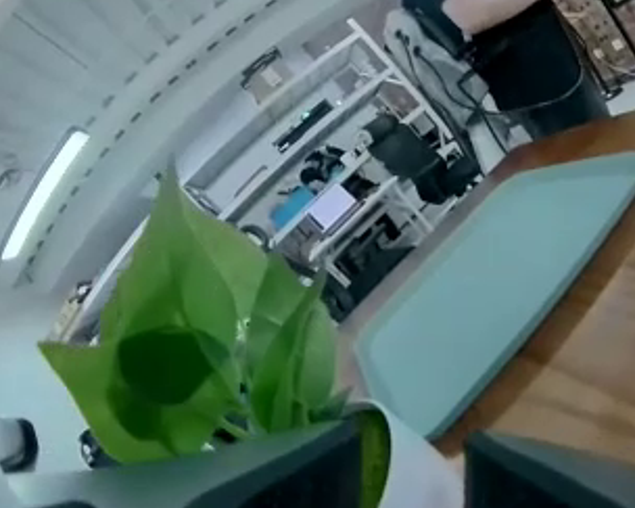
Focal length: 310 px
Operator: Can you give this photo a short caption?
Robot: A leafy potted plant and a tray on a wooden table, seen at a tilt in a workroom.
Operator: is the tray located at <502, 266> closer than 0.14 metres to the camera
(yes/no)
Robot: no
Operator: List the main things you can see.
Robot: Potted plant, pale green tray, wooden table, white shelves, desk, lit screen, office chair, ceiling light, part of a person
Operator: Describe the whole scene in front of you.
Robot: I'm looking at a tilted view of a bright indoor workspace, with a green-leaved plant in a white pot close to my gripper and a pale green tray on a wooden table. Behind them are white shelves, a desk with a lit screen and a dark office chair. Part of a person in dark clothing shows at the top, and a long light glows on the ceiling.
